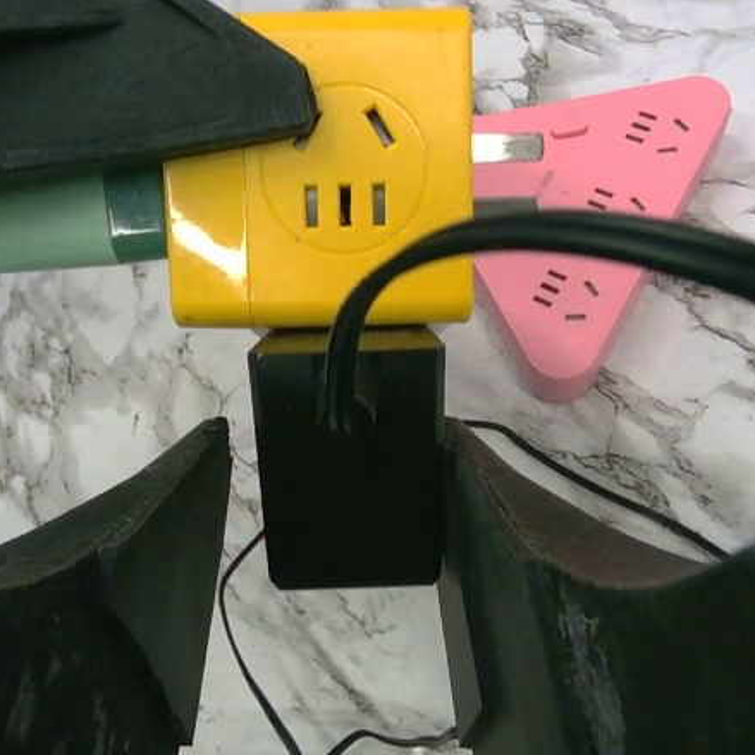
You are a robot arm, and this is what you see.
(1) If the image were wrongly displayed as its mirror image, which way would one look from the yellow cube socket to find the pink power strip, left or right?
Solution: left
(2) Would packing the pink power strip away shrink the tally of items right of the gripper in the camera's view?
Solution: yes
